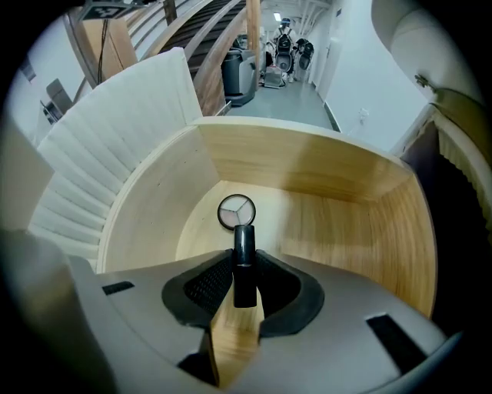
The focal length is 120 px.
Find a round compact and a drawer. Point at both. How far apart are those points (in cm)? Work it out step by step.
Round compact: at (237, 212), depth: about 14.6 cm
Drawer: at (330, 224), depth: about 14.4 cm
Difference in the image plane: about 13.5 cm
Depth difference = 14.6 - 14.4 = 0.2 cm
Distance = sqrt(difference in the image plane^2 + depth difference^2) = sqrt(13.5^2 + 0.2^2) = 13.5 cm
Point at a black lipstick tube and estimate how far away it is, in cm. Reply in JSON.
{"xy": [243, 262], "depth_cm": 10.6}
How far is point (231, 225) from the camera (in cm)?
14.1
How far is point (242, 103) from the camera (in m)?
1.26
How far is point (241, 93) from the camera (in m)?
1.16
